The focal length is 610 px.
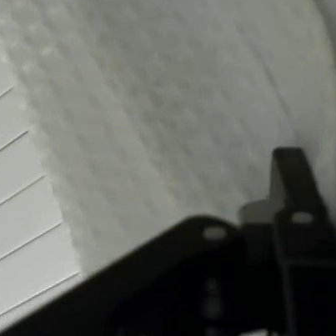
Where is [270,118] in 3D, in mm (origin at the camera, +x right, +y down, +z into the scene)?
(32, -16, 188)

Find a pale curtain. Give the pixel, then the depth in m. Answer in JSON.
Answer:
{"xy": [160, 32], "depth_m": 0.208}

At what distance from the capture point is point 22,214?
946mm

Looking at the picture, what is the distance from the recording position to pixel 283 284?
0.10 m

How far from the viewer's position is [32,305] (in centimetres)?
94.5

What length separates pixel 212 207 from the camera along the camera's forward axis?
0.605 ft

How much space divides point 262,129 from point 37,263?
0.79 m

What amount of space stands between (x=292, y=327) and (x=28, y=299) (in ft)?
2.96

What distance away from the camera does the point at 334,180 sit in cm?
14.6

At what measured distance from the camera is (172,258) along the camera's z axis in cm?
11.1

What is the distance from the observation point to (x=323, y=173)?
15.1cm

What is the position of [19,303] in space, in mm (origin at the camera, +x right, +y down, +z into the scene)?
(-226, 204, 959)

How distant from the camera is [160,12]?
0.687 feet
